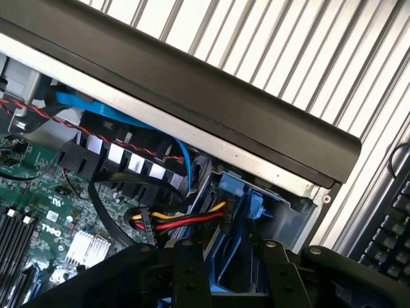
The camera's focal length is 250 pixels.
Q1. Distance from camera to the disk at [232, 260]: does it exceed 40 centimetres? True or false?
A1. false

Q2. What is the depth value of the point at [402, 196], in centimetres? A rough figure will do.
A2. Around 30 centimetres.

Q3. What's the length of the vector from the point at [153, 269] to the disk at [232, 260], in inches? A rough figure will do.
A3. Looks like 5 inches.

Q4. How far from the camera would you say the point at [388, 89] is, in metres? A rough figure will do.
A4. The camera is 0.31 metres from the point at [388, 89].

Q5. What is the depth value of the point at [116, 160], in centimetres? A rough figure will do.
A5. Somewhere near 23 centimetres.

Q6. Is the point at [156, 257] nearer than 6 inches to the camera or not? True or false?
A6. true

